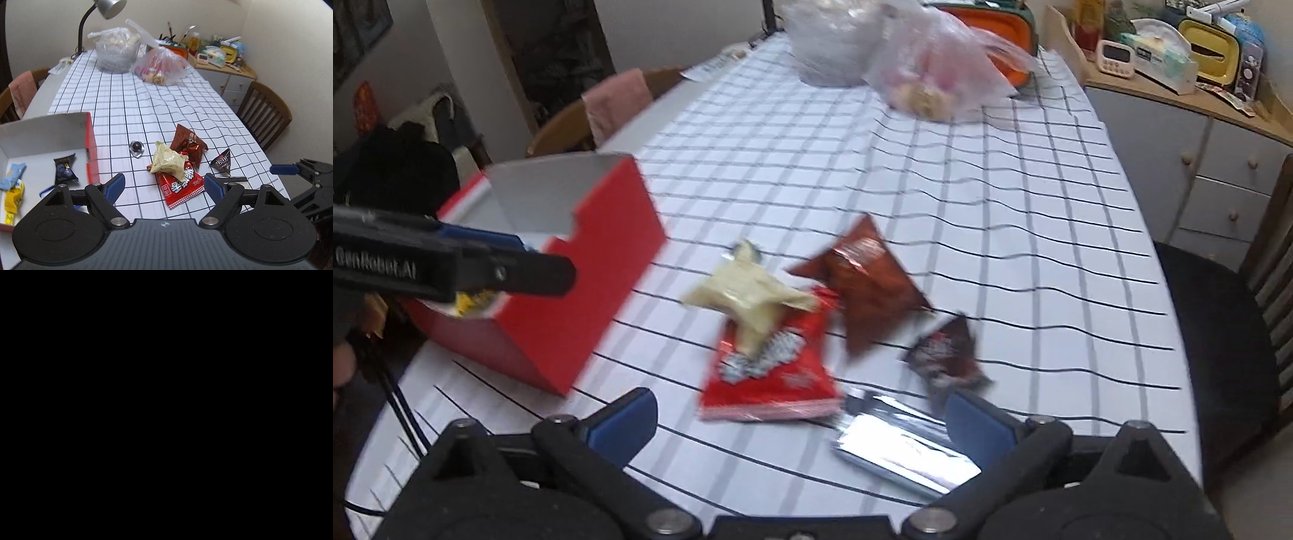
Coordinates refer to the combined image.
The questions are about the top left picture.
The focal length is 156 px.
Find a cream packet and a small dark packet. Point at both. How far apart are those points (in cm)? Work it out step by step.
Cream packet: pixel (168, 162), depth ≈ 27.7 cm
Small dark packet: pixel (222, 162), depth ≈ 34.8 cm
Difference across the image ≈ 13.1 cm
Depth difference = 34.8 − 27.7 = 7.1 cm
Distance = √(difference across the image² + depth difference²) = √(13.1² + 7.1²) = 14.9 cm
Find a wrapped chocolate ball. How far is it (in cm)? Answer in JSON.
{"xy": [136, 146], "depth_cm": 36.6}
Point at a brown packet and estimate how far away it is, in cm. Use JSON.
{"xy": [188, 144], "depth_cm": 34.7}
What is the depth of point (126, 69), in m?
0.633
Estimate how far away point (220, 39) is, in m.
0.986
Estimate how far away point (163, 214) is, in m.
0.274
